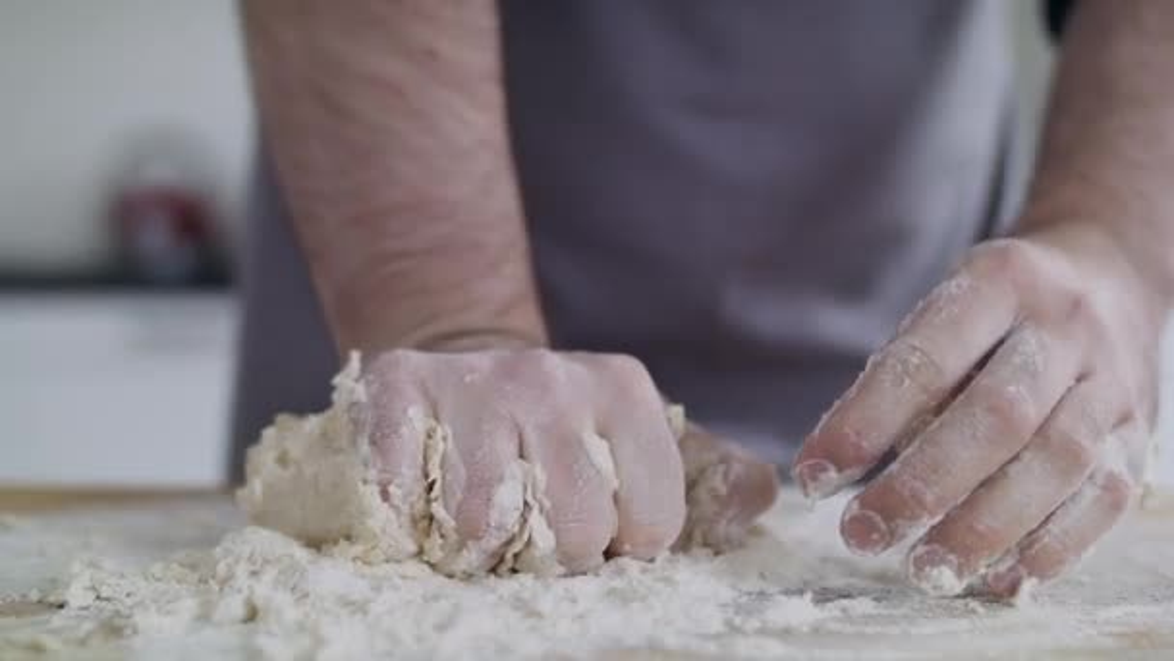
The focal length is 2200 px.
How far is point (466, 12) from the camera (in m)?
0.690
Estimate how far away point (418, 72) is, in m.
0.690
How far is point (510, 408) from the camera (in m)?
0.608
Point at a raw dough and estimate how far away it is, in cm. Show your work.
Pixel: (419, 524)
Endpoints: (246, 478), (740, 532)
Span in pixels = sqrt((740 - 246)^2 + (532 - 478)^2) = 497 px
Actual span: about 14.0 cm
Distance from the camera = focal length * actual span / span in pixels = 2200 * 14.0 / 497 = 62.0 cm
